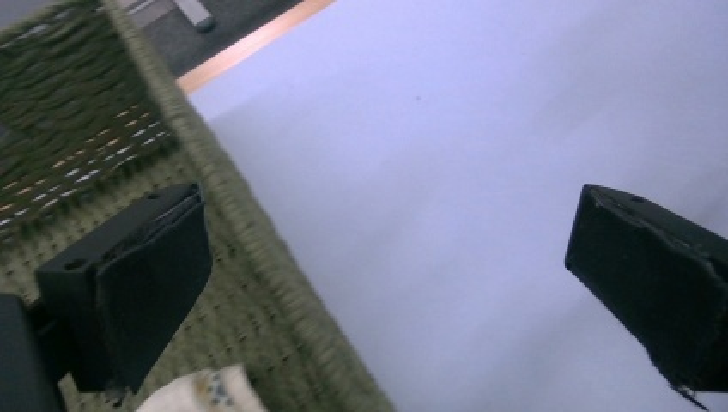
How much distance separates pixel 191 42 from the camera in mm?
1246

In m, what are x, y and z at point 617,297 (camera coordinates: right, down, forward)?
(0.052, 0.019, 0.076)

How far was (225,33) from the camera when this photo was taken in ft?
4.107

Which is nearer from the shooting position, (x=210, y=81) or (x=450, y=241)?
(x=450, y=241)

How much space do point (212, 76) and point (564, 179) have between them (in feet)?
0.933

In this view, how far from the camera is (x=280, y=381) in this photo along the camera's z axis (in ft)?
0.691

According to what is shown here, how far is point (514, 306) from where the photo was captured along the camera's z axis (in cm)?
21.9

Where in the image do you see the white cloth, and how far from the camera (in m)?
[201,392], 0.173 m

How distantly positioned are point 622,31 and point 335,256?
28.0 centimetres

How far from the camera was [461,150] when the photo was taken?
261 millimetres

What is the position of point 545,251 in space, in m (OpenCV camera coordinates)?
(0.112, 0.028, 0.230)

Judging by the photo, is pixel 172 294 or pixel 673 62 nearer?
pixel 172 294

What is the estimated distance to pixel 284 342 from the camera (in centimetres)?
21.9

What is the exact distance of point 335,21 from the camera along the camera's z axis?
31.9 centimetres

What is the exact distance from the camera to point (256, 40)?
329mm

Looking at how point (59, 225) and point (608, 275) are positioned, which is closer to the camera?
point (608, 275)

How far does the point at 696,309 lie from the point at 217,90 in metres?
0.317

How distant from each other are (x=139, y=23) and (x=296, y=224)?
144.4 centimetres
